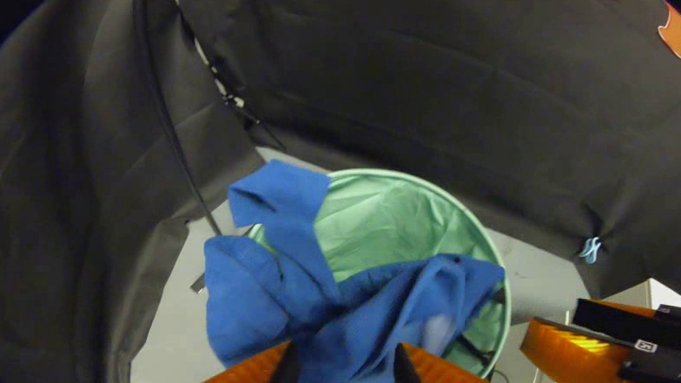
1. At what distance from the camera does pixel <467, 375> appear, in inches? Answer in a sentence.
Relative to the camera, pixel <467, 375> sits at a depth of 3.5 in.
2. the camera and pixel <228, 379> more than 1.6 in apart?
yes
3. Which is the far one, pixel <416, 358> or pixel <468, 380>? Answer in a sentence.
Of pixel <416, 358> and pixel <468, 380>, the camera is farther from pixel <416, 358>.
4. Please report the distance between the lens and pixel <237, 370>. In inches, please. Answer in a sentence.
The estimated depth of pixel <237, 370> from the camera is 3.9 in.
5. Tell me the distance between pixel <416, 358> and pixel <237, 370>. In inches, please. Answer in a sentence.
The 3D distance between pixel <416, 358> and pixel <237, 370> comes to 3.6 in.
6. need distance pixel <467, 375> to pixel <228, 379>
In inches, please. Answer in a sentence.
In the real scene, pixel <467, 375> and pixel <228, 379> are separated by 4.3 in, point to point.
